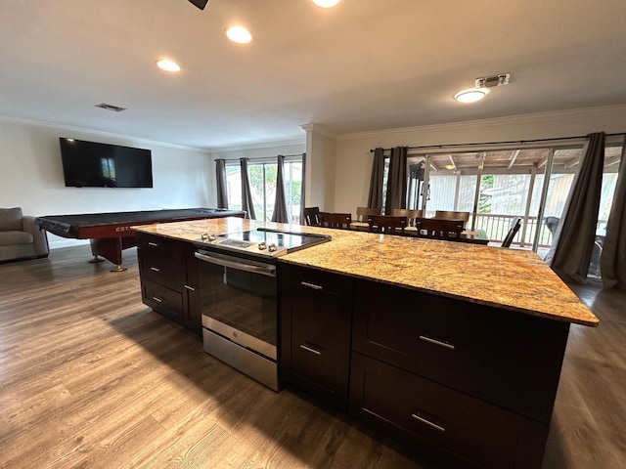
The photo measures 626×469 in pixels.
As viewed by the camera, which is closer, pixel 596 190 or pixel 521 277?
pixel 521 277

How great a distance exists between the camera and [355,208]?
5.27 metres

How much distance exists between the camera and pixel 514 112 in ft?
11.7

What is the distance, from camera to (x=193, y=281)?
6.51 ft

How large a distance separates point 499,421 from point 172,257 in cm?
222

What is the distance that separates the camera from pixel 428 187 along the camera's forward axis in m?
4.68

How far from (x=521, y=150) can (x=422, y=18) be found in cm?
348

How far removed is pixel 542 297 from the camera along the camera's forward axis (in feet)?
3.06

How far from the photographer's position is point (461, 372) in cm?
102

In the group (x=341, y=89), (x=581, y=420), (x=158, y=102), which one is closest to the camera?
(x=581, y=420)

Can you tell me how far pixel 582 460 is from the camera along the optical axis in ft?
3.93

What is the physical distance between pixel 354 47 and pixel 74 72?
2.69 m

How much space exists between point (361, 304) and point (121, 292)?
3077mm

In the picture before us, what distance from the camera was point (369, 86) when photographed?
8.98ft

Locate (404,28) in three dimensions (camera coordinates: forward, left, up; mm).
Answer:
(1780, -635, 1430)

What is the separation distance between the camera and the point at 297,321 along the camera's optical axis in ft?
4.67

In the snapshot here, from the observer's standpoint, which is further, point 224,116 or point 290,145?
point 290,145

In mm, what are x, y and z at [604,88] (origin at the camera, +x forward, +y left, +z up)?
(2695, -3070, 1537)

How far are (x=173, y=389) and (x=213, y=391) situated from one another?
25cm

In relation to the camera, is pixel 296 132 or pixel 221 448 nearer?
pixel 221 448

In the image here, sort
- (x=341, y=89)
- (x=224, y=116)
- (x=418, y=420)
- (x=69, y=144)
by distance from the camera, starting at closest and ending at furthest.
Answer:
(x=418, y=420), (x=341, y=89), (x=224, y=116), (x=69, y=144)

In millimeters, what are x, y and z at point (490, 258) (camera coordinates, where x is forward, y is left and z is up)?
(1484, -1028, -139)

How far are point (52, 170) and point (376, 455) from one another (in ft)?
21.9
